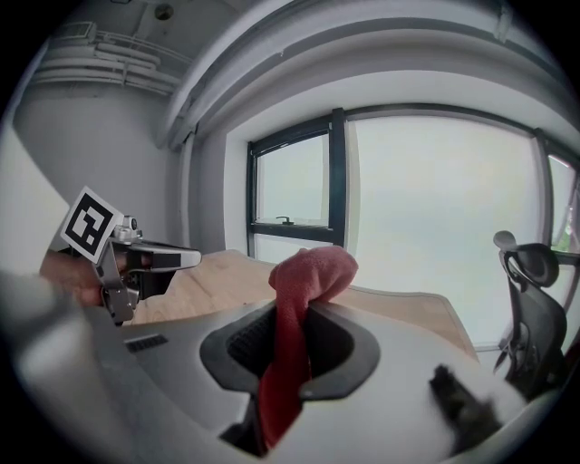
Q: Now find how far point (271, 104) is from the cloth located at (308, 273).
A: 110.7 cm
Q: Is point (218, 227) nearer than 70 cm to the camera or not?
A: no
